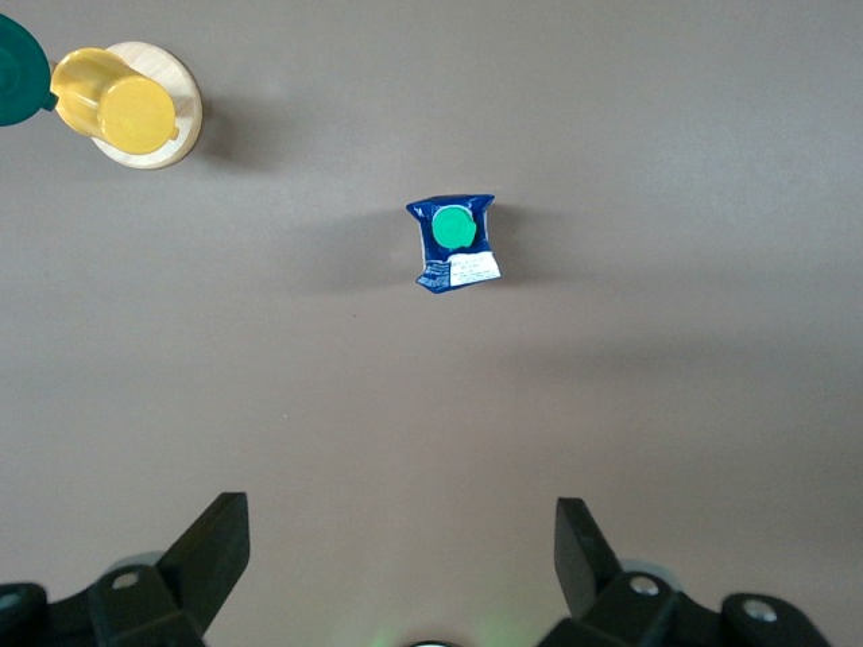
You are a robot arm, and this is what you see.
From the tips of the fingers, how far forward along the approach axis is the green cap seen at (453, 228)?
A. 14 inches B. 9 inches
Answer: B. 9 inches
How far to the left or right of where the gripper is pointing is the green cap seen at (453, 228)?
A. left: 1 inch B. right: 1 inch
Answer: B. right: 1 inch
